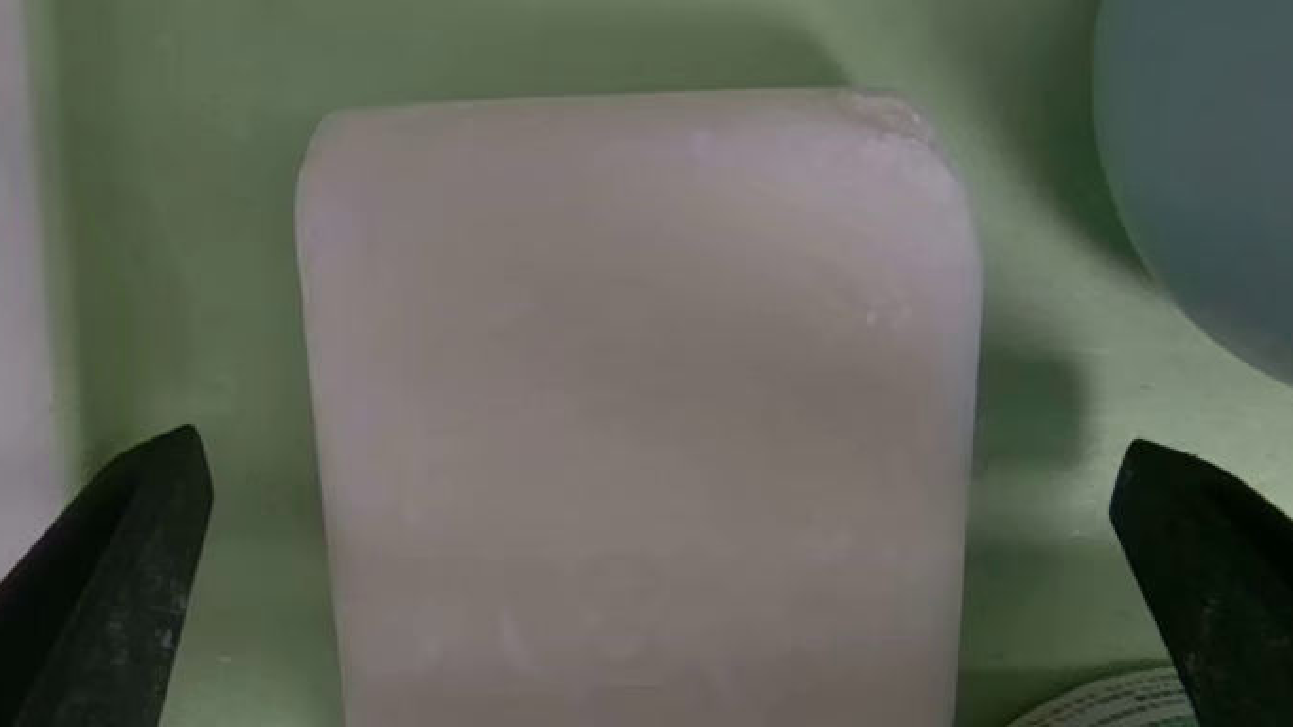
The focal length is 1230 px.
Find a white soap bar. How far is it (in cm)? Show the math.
Position in the image: (644, 284)
Opposite edges: (330, 550), (965, 516)
Size in the image = √((965 - 330)² + (550 - 516)²) = 636 px
Physical size ≈ 5.8 cm
Distance from the camera = focal length · physical size / size in the image = 1230 · 5.8 / 636 = 11.2 cm
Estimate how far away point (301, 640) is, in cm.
14.1
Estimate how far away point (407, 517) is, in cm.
10.9
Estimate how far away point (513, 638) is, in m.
0.113
